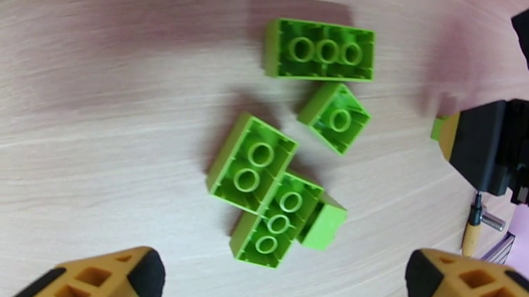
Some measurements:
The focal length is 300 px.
> Looking at this frame, should the TCP go left to align with the small screwdriver at (x=471, y=234)? Return a boolean.
false
> How far should the end effector advance along its axis to be level with the small screwdriver at (x=471, y=234)? Reply in plain English.
Around 0.140 meters forward.
